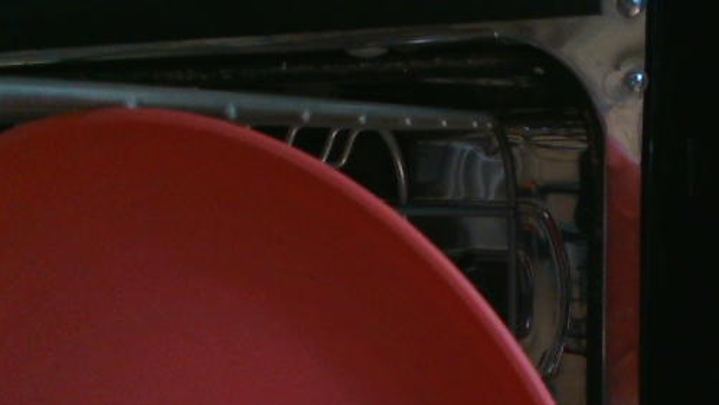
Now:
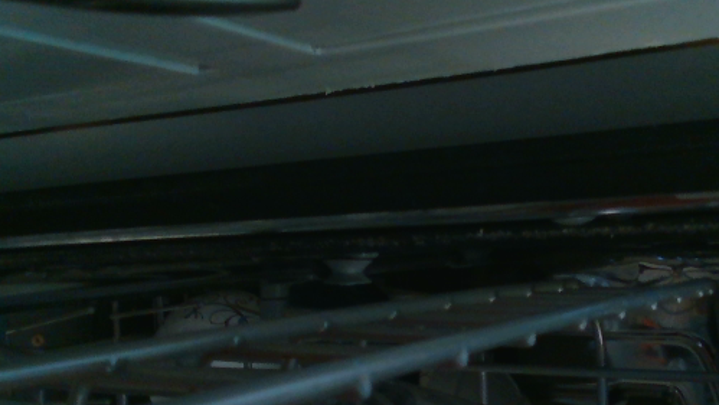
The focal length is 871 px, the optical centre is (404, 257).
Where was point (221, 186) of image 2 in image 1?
[23, 12]
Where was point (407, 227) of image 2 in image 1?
[213, 59]
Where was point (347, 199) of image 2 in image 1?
[149, 27]
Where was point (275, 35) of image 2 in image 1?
out of view
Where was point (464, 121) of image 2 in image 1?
out of view
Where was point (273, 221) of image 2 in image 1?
[77, 49]
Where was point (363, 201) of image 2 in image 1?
[164, 28]
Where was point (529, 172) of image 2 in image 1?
[320, 0]
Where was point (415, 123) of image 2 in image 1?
out of view
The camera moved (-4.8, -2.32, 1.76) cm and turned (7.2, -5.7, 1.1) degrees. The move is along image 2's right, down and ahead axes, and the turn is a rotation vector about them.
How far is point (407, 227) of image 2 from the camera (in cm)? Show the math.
In image 1: (213, 59)
Lens distortion: small
Without the rotation = (213, 59) rotated by (-7.2, 5.7, -1.1) degrees = (303, 177)
Disparity in x = 303 - 407 = -104 px
Pixels from centre = 303 - 404 = -101 px
Depth = (focal length · move right - pixels from centre · move ahead) / disparity = (871 · (-4.8) - (-101) · 1.76) / (-104) = (-4180.8 - (-177.76)) / (-104) = -4003.04 / (-104) = 38.5 cm
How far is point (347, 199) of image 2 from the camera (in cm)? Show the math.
In image 1: (149, 27)
Lens distortion: small
Without the rotation = (149, 27) rotated by (-7.2, 5.7, -1.1) degrees = (243, 149)
Disparity in x = 243 - 347 = -104 px
Pixels from centre = 243 - 404 = -161 px
Depth = (focal length · move right - pixels from centre · move ahead) / disparity = (871 · (-4.8) - (-161) · 1.76) / (-104) = (-4180.8 - (-283.36)) / (-104) = -3897.44 / (-104) = 37.5 cm
